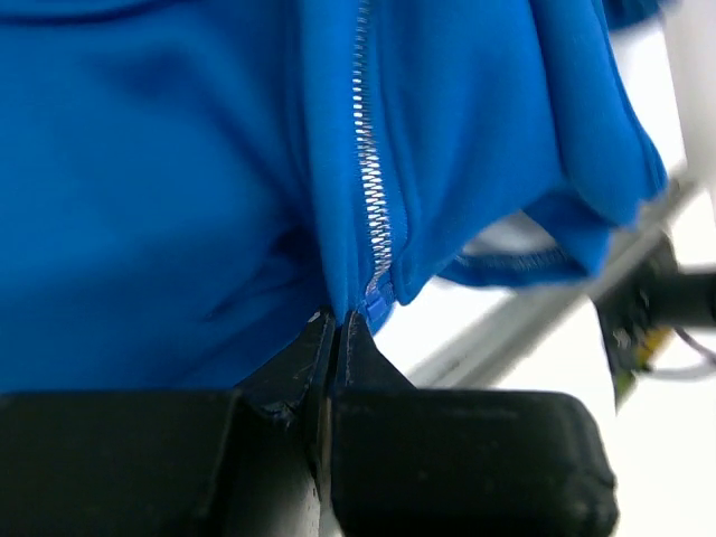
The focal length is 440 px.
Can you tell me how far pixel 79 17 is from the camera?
0.14m

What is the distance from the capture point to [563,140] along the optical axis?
21.0cm

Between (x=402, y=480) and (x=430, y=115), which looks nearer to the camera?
(x=402, y=480)

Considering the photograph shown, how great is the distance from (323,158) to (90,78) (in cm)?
8.5

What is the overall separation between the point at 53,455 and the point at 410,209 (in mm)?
151

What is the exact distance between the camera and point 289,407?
68mm

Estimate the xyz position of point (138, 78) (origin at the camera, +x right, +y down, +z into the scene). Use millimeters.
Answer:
(-77, -68, 153)

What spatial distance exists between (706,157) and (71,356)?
75.6cm

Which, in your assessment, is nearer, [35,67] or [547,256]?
[35,67]

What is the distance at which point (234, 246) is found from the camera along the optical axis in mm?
166

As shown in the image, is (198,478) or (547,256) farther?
(547,256)

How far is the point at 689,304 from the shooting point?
1.291 ft

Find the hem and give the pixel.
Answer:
(378,299)

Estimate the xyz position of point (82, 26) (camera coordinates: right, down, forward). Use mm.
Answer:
(-90, -80, 142)

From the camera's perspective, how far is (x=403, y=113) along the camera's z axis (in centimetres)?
17.2

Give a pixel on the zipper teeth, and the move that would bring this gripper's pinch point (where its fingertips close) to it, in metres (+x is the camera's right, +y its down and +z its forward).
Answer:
[368,168], offset (0.010, -0.053, 0.003)

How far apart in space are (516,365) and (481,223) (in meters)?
0.14

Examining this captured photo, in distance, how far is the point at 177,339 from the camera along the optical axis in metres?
0.16

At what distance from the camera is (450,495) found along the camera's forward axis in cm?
3.0
